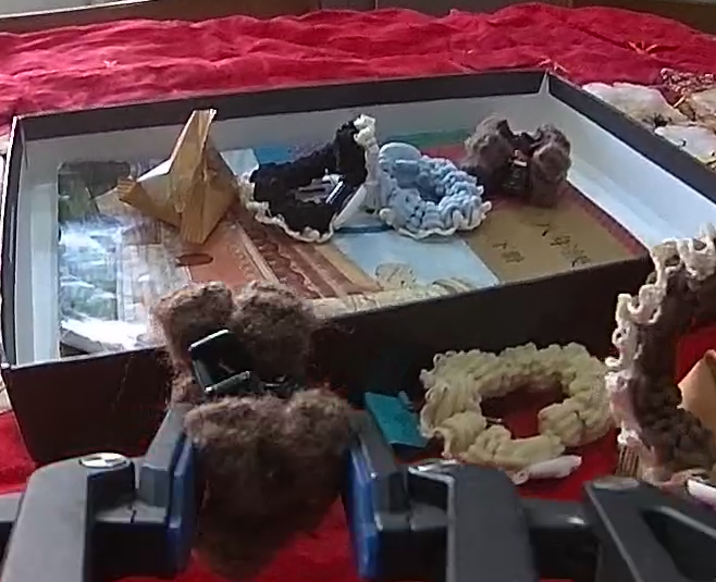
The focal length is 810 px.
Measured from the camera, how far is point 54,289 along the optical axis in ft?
1.031

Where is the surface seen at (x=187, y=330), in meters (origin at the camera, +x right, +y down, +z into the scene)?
(-0.034, 0.008, 0.159)

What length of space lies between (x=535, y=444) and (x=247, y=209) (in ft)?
0.583

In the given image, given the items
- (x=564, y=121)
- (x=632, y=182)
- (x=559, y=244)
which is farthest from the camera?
(x=564, y=121)

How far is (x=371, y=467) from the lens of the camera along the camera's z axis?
0.386 feet

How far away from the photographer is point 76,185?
391 millimetres

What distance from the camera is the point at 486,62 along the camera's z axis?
24.02 inches

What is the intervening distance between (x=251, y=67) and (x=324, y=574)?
1.392 ft

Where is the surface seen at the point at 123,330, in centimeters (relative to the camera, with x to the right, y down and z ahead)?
(-8.7, 1.5, 29.5)

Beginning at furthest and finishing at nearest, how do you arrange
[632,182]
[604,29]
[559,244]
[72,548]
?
1. [604,29]
2. [632,182]
3. [559,244]
4. [72,548]

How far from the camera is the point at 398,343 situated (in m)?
0.264

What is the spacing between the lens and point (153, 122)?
0.414 meters

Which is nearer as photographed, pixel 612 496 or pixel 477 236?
pixel 612 496

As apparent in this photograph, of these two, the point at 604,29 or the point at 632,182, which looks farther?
the point at 604,29

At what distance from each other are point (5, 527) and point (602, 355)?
0.254 m

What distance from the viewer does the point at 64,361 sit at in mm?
224

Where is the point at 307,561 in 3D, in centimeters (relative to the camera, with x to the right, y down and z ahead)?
(-1.3, 7.7, 22.2)

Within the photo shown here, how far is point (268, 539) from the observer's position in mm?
140

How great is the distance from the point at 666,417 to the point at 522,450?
5.6cm

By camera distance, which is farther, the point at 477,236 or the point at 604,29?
the point at 604,29

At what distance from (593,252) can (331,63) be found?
11.29 inches

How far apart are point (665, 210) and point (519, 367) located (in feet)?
0.571

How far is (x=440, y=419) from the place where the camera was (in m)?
0.248
